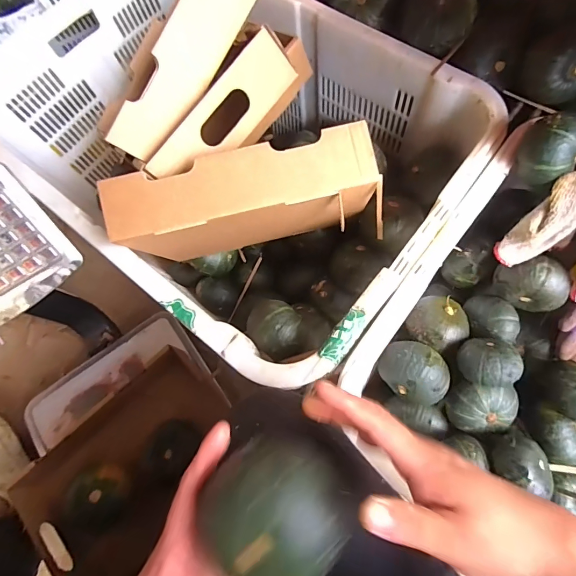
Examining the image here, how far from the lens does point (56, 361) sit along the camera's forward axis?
2.625 feet

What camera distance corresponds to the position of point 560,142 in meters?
0.377

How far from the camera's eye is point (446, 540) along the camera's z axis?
8.13 inches

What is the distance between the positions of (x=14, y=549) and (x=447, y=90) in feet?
2.790

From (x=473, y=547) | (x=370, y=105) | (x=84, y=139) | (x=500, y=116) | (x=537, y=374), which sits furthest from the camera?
(x=84, y=139)

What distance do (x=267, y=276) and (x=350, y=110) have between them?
1.067ft

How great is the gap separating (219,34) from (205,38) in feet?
0.061

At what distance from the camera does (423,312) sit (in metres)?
0.510

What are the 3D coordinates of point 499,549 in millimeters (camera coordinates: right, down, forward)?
(114, 140, 206)

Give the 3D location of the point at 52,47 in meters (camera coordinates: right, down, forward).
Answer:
(-0.377, -0.390, 0.618)

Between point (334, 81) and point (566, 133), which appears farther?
point (334, 81)

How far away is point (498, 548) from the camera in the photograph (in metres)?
0.206

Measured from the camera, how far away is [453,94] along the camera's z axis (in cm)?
48.4

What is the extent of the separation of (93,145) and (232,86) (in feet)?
1.500

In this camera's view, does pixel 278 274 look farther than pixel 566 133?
Yes

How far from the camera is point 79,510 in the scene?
0.570m

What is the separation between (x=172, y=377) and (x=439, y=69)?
589 millimetres

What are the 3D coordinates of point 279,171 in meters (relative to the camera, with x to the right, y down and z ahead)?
(-0.008, -0.127, 0.406)

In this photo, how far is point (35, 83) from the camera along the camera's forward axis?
630 mm

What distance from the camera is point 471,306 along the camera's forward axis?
52.6 centimetres

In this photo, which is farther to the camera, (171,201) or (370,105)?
(370,105)

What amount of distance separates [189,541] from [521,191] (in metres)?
0.569

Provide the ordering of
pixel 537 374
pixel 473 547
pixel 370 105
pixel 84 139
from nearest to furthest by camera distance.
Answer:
pixel 473 547 < pixel 537 374 < pixel 370 105 < pixel 84 139
